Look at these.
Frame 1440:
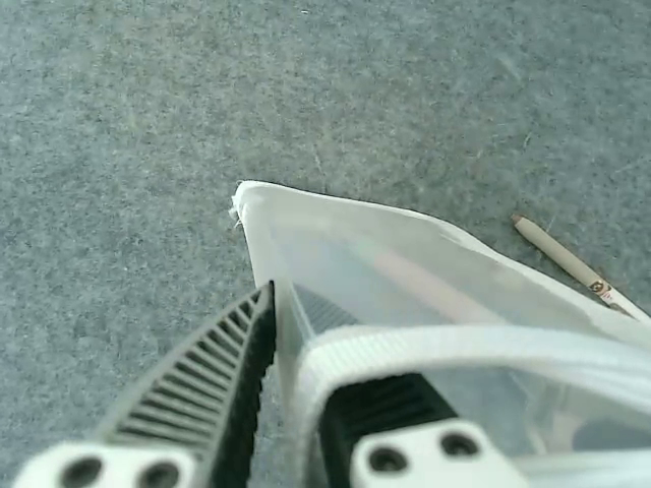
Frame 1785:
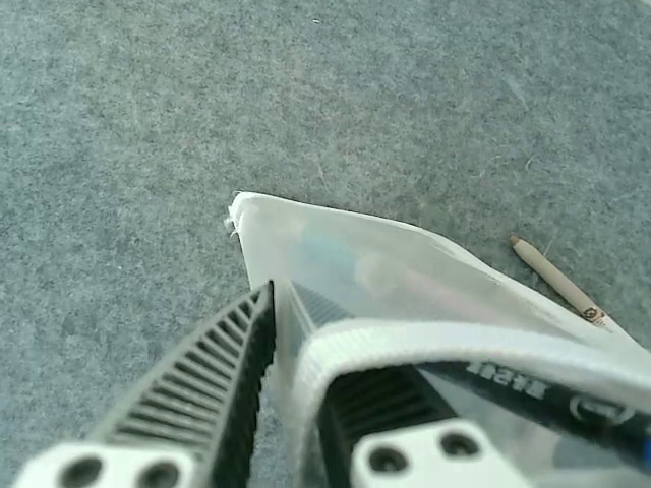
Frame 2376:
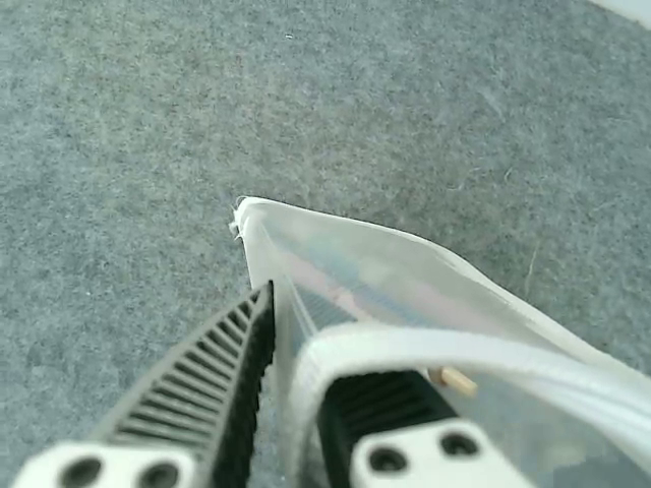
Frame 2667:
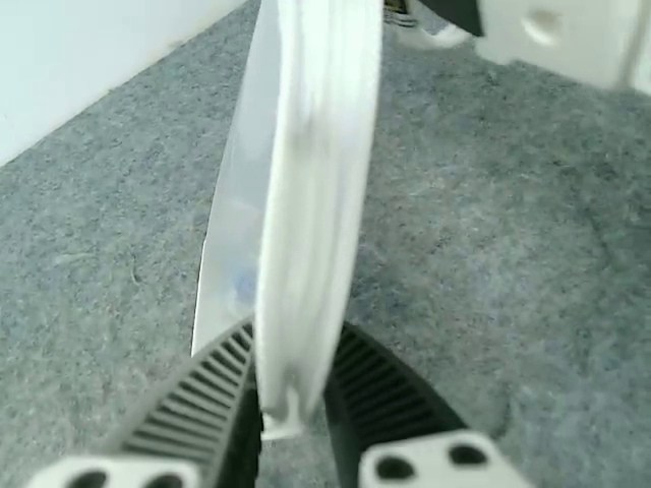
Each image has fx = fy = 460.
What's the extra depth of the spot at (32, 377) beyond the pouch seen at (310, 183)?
17.7 centimetres
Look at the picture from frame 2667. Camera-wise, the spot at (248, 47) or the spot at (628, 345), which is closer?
the spot at (628, 345)
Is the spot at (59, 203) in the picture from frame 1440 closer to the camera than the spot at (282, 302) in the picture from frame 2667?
no
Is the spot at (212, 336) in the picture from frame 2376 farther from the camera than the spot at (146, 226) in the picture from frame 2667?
no
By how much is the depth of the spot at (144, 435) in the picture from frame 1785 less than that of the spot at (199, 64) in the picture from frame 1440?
21.4 centimetres
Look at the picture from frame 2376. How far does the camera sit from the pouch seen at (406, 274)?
25.2 centimetres
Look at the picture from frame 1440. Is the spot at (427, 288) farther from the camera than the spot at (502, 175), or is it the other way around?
the spot at (502, 175)
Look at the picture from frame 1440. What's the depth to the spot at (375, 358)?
9.4 centimetres
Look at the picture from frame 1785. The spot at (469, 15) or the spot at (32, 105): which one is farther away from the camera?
the spot at (469, 15)
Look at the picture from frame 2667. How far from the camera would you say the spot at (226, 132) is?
29.1 centimetres
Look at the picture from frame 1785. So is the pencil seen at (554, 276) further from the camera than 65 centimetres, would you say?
no
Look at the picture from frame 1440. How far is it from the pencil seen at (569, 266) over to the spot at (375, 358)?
23.9 centimetres
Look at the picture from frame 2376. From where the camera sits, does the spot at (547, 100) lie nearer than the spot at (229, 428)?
no
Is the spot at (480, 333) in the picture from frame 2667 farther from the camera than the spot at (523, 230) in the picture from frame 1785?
no
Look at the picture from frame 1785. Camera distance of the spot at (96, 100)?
27.8 centimetres
